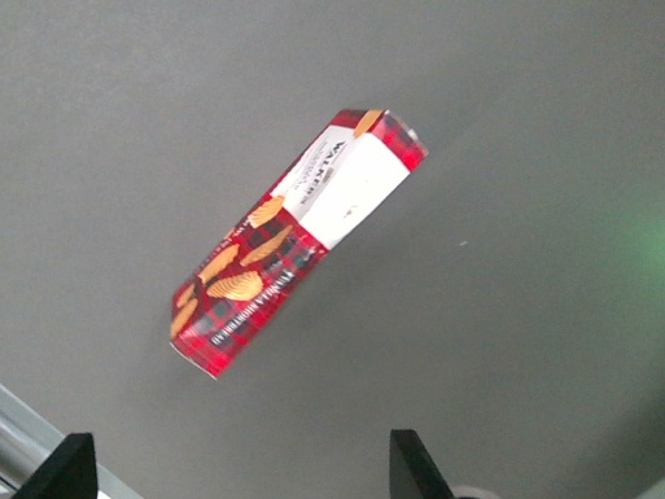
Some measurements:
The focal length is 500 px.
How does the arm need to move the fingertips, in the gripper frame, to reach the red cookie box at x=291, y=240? 23 mm to the right; 46 mm up; 179 mm forward
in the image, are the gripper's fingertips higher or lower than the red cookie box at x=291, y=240 lower
